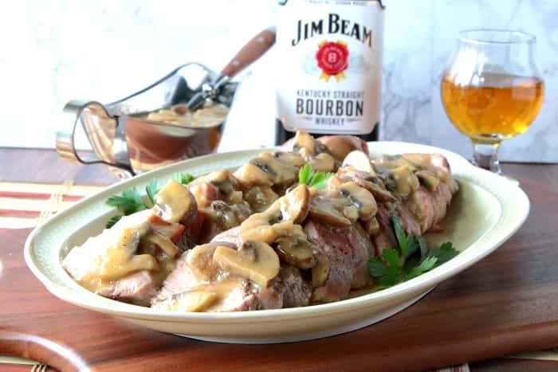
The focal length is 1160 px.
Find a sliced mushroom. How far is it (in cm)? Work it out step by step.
Position in the image: (277, 217)
Opposite edges: (242, 240), (309, 197)
Apparent size = √((309 - 242)² + (240 - 197)²) = 80 px
Real size ≈ 5.0 cm
Depth = focal length · real size / apparent size = 1160 · 5.0 / 80 = 72.5 cm
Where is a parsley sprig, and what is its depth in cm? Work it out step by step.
Position in the image: (403, 258)
Opposite edges: (368, 270), (452, 244)
Apparent size = √((452 - 368)² + (270 - 244)²) = 88 px
Real size ≈ 5.9 cm
Depth = focal length · real size / apparent size = 1160 · 5.9 / 88 = 77.8 cm
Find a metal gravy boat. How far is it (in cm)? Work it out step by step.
Position in the image: (153, 137)
Opposite edges: (64, 158), (274, 41)
Apparent size = √((274 - 64)² + (158 - 41)²) = 240 px
Real size ≈ 21.8 cm
Depth = focal length · real size / apparent size = 1160 · 21.8 / 240 = 105.4 cm
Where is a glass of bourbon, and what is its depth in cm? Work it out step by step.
Position in the image: (492, 90)
Opposite edges: (485, 168), (498, 29)
Apparent size = √((498 - 485)² + (168 - 29)²) = 140 px
Real size ≈ 12.5 cm
Depth = focal length · real size / apparent size = 1160 · 12.5 / 140 = 103.6 cm
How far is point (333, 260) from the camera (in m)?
0.727
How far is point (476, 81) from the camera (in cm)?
103.3
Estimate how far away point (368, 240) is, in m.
0.772
